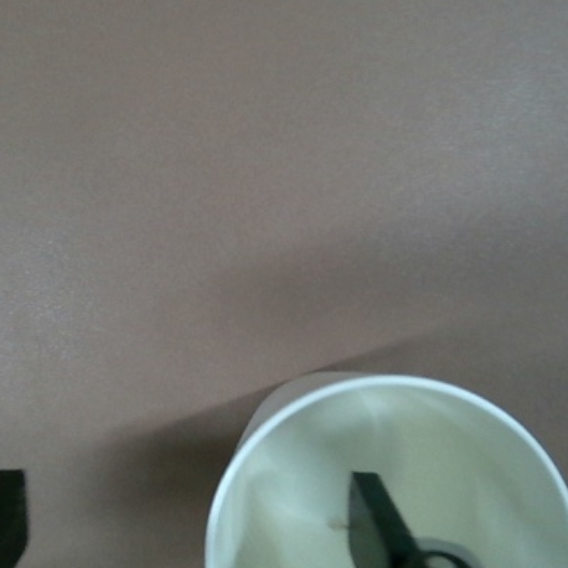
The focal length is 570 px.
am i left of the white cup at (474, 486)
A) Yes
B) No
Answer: A) Yes
